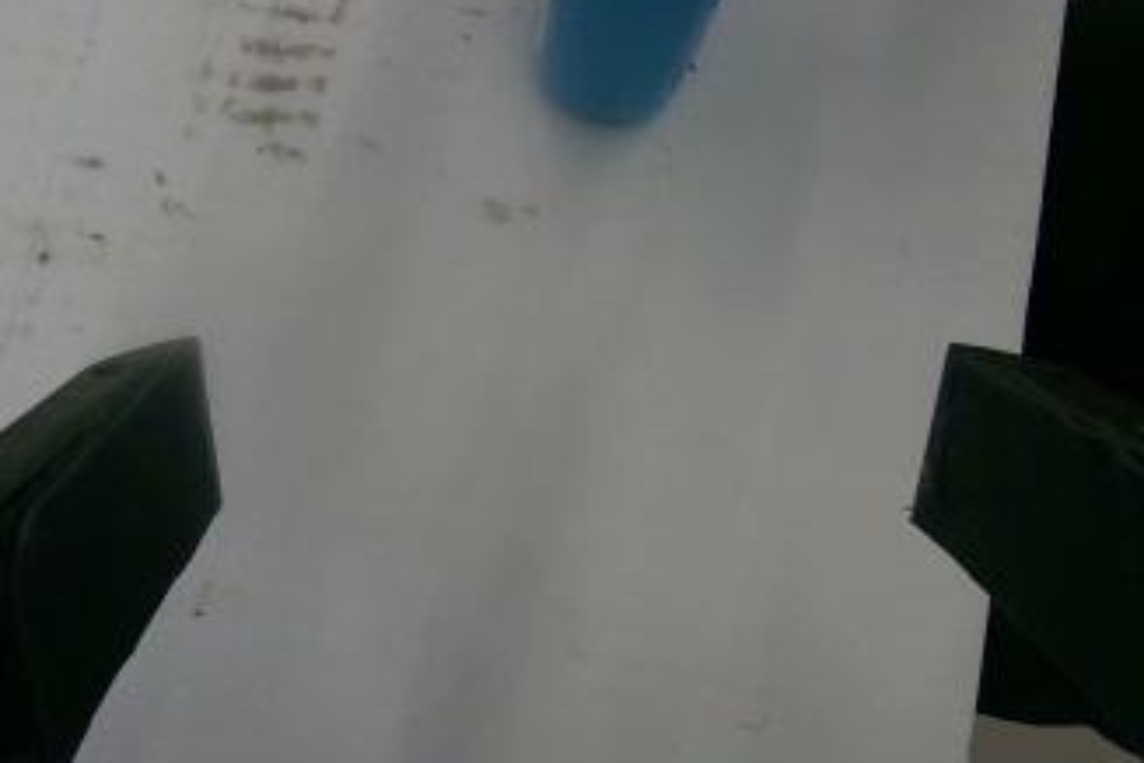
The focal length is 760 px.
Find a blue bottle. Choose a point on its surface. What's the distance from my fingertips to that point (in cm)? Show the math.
Where the fingertips would meet: at (555, 393), depth ≈ 11.4 cm
Blue bottle: at (634, 19), depth ≈ 18.2 cm
Ahead = object depth - fingertip depth = 18.2 - 11.4 = 6.8 cm
Right of the fingertips ≈ 2.5 cm
Down from the fingertips ≈ -8.5 cm
Distance = √(ahead² + right² + down²) = √(6.8² + 2.5² + (-8.5)²) = 11.2 cm
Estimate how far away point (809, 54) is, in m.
0.238
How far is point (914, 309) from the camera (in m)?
0.228
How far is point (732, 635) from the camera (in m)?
0.215
